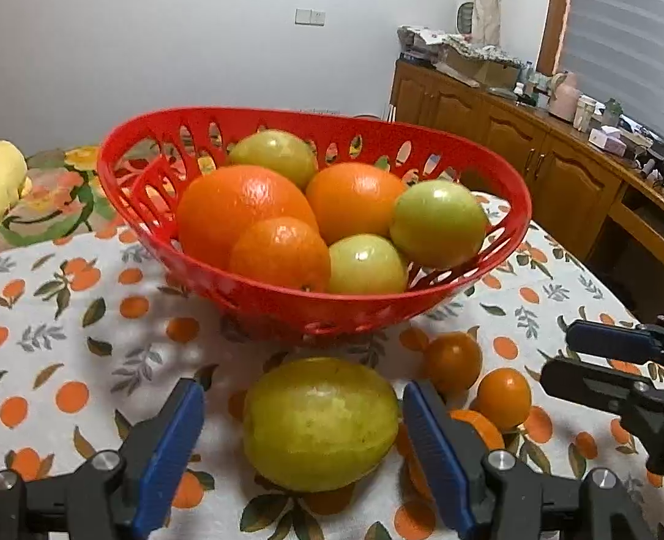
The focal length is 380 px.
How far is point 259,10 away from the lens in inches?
63.45

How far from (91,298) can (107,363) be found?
0.061m

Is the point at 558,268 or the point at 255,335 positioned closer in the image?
the point at 255,335

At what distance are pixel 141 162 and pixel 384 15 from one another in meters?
1.721

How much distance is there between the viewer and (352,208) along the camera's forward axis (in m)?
0.223

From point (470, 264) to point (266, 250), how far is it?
0.114 m

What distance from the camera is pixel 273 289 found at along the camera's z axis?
0.121 metres

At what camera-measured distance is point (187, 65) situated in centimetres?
165.4

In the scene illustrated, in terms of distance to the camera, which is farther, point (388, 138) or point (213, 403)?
point (388, 138)

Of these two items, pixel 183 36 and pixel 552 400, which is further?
pixel 183 36

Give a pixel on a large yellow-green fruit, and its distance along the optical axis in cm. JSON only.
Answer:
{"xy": [320, 424], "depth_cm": 12.6}

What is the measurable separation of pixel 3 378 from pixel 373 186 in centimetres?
26.1

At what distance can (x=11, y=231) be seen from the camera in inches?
23.54

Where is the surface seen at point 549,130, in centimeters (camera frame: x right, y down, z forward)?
(88.8, -57.1, 126.5)

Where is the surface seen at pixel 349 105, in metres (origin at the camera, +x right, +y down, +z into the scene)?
(0.122, -1.024, 2.190)

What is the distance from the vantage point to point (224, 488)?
14.5cm

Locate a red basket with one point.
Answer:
(163, 242)

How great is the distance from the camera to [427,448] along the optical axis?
0.091 m

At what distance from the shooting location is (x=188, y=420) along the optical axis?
0.097 m
